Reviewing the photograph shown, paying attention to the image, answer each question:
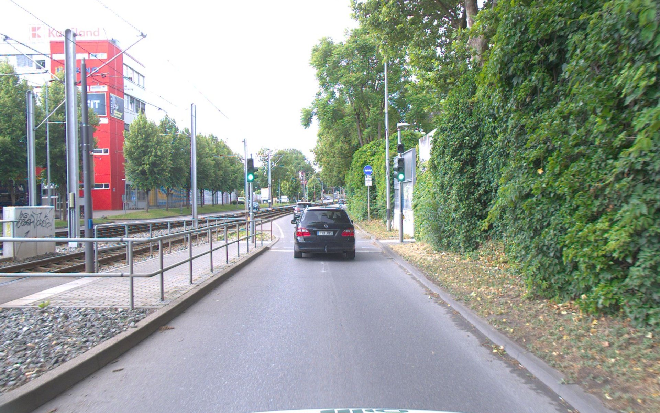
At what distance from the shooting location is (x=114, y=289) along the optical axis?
9.07 m

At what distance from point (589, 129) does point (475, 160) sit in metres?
8.23

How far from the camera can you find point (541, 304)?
7.44m

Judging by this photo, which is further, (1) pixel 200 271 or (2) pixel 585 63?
(1) pixel 200 271

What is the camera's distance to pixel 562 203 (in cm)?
677

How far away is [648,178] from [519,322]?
2.54m

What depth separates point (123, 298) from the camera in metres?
8.32

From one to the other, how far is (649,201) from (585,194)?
4.61 ft

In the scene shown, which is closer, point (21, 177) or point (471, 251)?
point (471, 251)

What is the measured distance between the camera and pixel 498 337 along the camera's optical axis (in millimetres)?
6393

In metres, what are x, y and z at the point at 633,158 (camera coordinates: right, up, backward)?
(2.63, 0.37, -4.89)

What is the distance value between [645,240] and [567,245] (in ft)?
4.48

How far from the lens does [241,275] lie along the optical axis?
12310 millimetres

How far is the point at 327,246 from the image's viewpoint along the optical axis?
48.4 ft

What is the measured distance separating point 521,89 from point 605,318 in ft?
10.4

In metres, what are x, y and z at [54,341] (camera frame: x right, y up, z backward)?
(-2.86, -1.35, -5.66)

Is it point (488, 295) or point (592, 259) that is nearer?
point (592, 259)

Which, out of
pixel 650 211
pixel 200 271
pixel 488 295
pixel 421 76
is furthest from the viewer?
pixel 421 76

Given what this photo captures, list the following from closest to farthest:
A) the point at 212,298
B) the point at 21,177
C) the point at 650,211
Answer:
the point at 650,211 → the point at 212,298 → the point at 21,177

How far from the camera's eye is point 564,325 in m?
6.25

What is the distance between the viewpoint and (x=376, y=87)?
4654 centimetres

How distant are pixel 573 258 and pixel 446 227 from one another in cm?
822

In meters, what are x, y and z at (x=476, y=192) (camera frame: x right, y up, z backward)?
(3.35, 0.24, -13.20)
